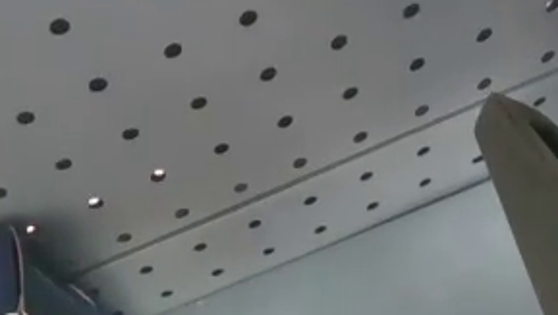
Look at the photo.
Of the spot at (35, 101) and the spot at (149, 246), the lower depth value goes to the spot at (35, 101).
The spot at (149, 246) lies at a distance from the spot at (491, 8) of about 155 millimetres.
In camera coordinates, the spot at (82, 39) has a depth of 175 millimetres.
Taking depth into account, the spot at (82, 39) and the spot at (309, 76) are 82 millimetres apart.
The extra depth of the spot at (375, 246) over the spot at (41, 186) is 93 millimetres.
